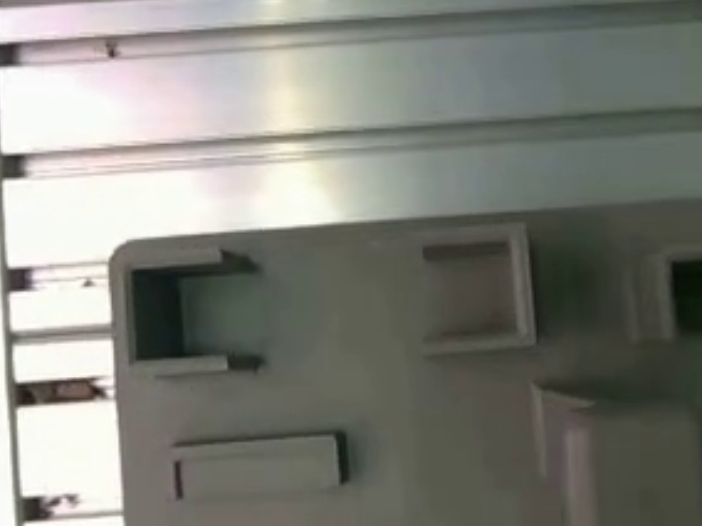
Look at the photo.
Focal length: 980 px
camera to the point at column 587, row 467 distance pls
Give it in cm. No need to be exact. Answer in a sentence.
The distance from the camera to the point at column 587, row 467 is 19 centimeters.
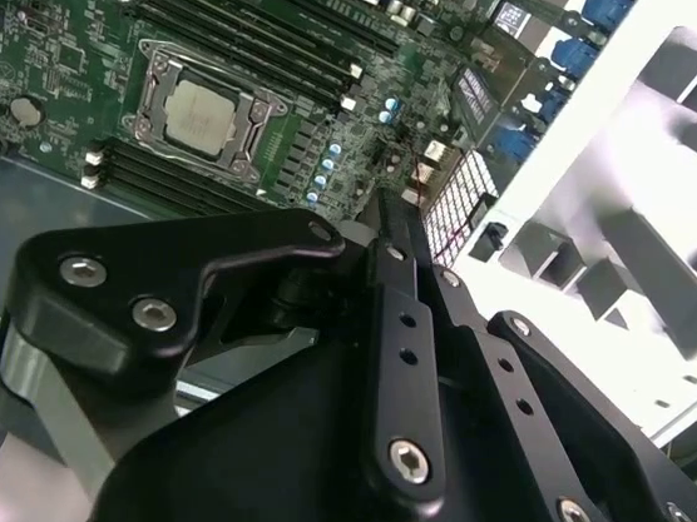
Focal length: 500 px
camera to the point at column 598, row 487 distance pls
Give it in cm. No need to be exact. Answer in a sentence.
The distance from the camera to the point at column 598, row 487 is 9 centimeters.
